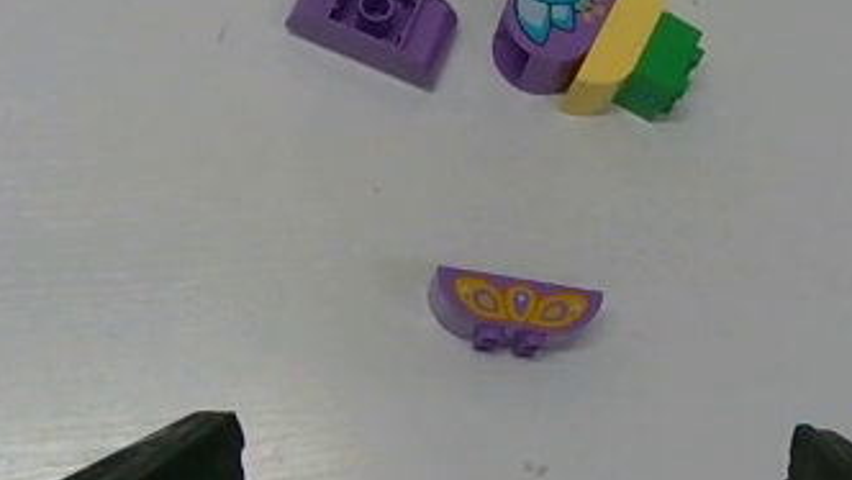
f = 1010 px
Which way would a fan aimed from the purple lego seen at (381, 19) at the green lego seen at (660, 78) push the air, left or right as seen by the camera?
right

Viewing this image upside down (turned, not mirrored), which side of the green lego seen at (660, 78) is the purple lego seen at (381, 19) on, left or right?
right

